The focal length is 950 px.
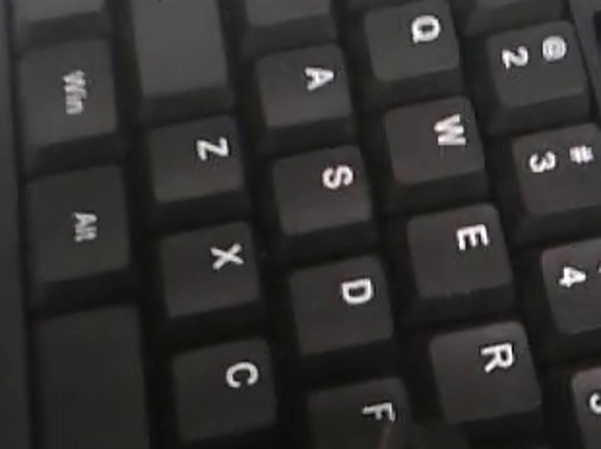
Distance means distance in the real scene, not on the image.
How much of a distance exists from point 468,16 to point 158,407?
80mm

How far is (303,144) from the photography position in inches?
6.13

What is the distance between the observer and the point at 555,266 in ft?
0.459

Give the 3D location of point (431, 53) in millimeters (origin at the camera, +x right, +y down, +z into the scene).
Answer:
(21, -28, 157)

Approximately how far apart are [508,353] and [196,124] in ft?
0.204

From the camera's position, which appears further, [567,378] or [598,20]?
[598,20]

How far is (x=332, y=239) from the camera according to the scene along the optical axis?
148mm

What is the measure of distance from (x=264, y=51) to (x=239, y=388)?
5.8cm

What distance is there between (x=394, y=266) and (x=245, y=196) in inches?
1.04

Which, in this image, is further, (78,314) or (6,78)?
(6,78)

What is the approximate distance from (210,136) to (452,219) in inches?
1.64

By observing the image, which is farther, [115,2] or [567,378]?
[115,2]

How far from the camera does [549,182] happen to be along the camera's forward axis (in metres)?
0.145

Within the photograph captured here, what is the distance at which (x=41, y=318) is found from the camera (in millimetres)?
153

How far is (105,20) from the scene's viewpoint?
169 mm

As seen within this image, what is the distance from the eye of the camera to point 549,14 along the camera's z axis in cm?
15.8

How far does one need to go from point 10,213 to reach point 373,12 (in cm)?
6.8

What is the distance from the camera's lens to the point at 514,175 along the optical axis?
0.147 meters

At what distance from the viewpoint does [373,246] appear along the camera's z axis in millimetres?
147

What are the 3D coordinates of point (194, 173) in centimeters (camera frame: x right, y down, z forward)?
(-1.7, -0.8, 15.5)

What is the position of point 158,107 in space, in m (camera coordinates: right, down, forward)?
(-0.023, -0.019, 0.161)
